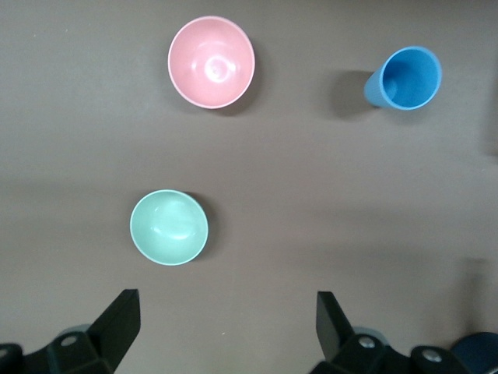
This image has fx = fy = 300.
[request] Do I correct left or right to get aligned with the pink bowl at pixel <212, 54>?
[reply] Left
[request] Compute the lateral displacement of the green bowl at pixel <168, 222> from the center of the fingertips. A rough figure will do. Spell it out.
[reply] Fourteen centimetres to the left
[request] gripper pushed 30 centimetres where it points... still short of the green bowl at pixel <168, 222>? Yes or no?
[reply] Yes
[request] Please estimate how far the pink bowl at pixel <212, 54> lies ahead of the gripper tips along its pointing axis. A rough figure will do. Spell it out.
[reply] Thirty-seven centimetres
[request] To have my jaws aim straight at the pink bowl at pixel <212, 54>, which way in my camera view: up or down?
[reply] Up
